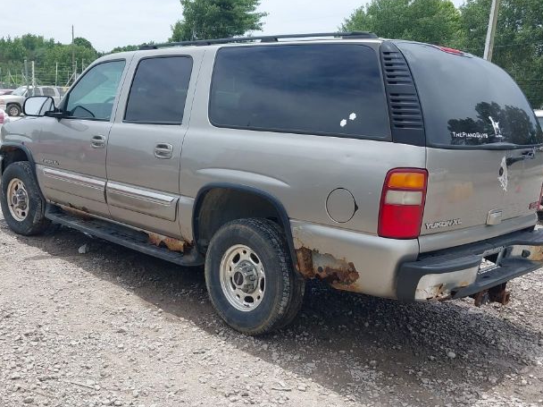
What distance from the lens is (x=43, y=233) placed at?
607 cm

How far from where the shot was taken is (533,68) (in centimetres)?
3488

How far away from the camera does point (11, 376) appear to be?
315 cm

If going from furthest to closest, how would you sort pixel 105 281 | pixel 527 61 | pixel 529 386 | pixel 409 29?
1. pixel 409 29
2. pixel 527 61
3. pixel 105 281
4. pixel 529 386

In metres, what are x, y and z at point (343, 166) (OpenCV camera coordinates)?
(0.41, -0.21, 3.19)

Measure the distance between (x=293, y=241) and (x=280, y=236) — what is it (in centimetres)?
21

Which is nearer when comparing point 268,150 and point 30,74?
point 268,150

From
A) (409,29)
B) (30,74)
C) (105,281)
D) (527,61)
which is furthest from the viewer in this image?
(409,29)

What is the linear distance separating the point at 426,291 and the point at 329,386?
816 millimetres

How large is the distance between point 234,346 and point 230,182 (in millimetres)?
1105

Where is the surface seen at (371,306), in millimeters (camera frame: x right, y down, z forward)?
(812, 832, 4458)

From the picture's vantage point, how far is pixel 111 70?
5076mm

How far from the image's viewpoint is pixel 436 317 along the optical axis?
4356 mm

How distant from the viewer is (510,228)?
379 centimetres

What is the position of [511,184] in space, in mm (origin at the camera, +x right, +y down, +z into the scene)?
(1565, -121, 3642)

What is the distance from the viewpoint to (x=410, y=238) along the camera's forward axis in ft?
10.1

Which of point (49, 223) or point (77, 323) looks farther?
point (49, 223)

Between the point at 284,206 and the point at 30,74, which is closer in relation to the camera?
the point at 284,206

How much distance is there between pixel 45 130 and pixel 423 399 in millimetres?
4333

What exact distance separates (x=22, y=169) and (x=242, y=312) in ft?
11.0

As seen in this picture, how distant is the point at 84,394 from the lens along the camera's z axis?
3.02m

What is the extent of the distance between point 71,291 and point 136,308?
668 millimetres

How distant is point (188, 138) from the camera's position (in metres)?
4.10
